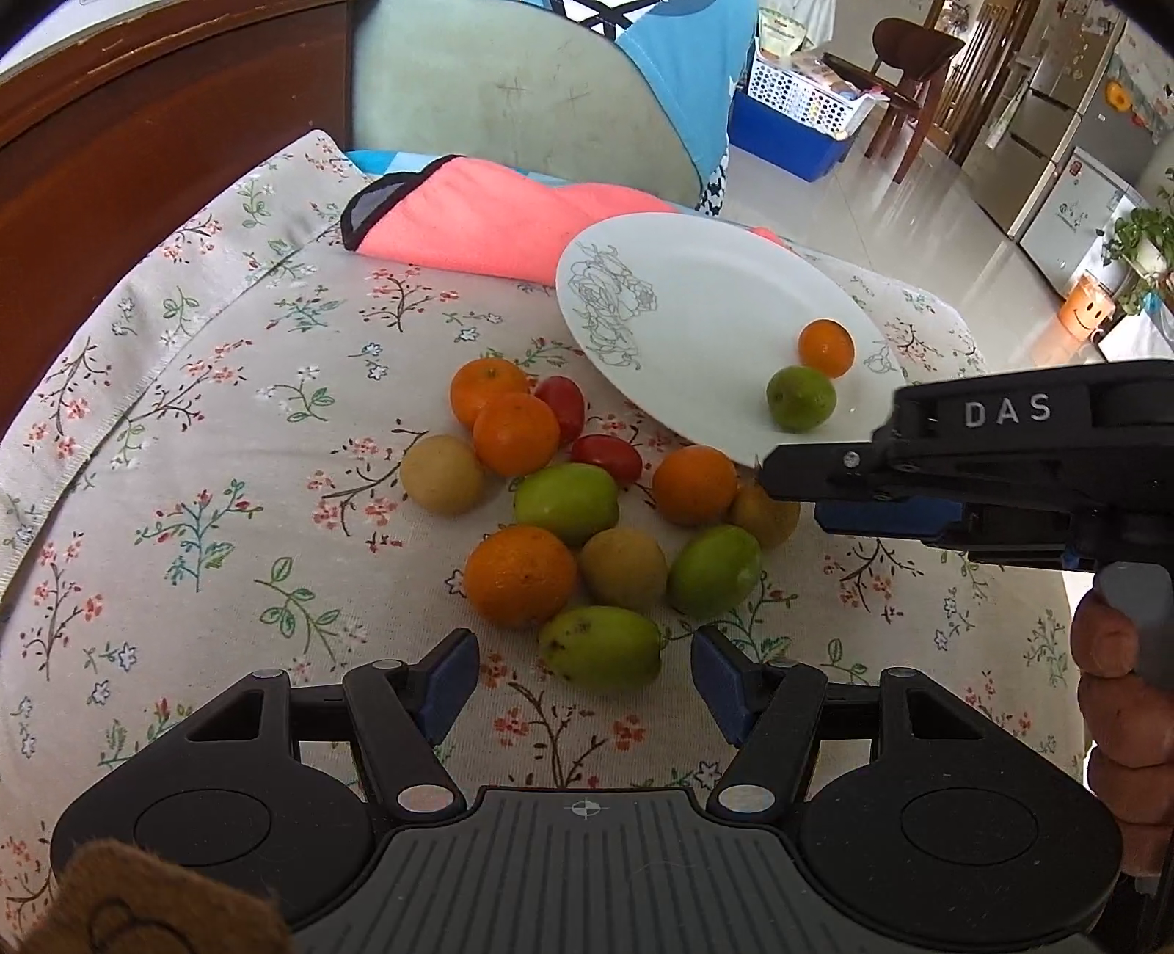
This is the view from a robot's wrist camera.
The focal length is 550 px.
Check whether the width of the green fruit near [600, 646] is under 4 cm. yes
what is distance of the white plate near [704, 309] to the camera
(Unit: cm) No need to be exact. about 28 cm
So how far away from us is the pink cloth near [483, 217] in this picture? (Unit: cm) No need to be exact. about 27 cm
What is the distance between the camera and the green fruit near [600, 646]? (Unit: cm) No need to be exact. about 15 cm
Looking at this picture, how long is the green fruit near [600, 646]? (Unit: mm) about 37 mm
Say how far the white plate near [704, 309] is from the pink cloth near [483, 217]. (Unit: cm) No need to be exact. about 13 cm
